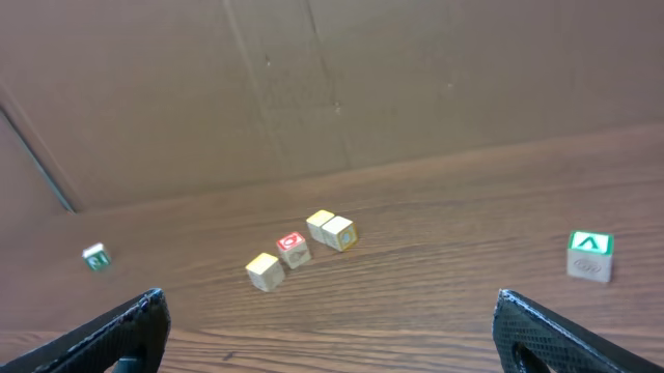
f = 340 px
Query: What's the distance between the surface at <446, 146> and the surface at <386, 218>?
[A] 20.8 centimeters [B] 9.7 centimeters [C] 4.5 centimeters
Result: [A] 20.8 centimeters
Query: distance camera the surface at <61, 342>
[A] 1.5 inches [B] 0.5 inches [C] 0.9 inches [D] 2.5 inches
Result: [D] 2.5 inches
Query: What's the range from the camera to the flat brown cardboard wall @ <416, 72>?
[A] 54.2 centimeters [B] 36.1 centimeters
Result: [A] 54.2 centimeters
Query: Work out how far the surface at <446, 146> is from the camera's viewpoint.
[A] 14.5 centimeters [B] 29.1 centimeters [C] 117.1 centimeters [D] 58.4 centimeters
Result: [D] 58.4 centimeters
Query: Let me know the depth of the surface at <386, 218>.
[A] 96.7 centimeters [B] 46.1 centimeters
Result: [B] 46.1 centimeters
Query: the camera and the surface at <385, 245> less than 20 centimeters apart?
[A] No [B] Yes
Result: [A] No
